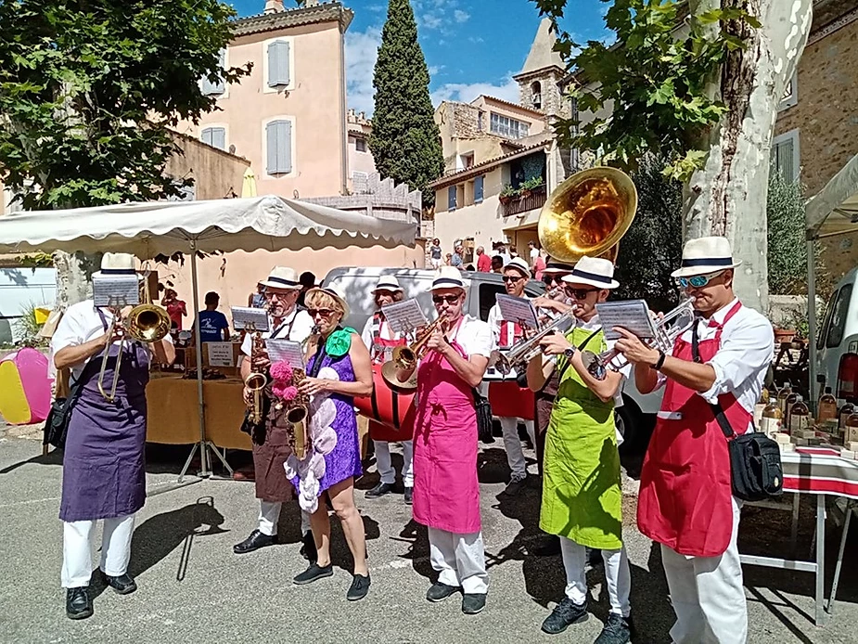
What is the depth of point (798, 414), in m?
4.06
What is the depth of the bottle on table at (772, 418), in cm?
394.1
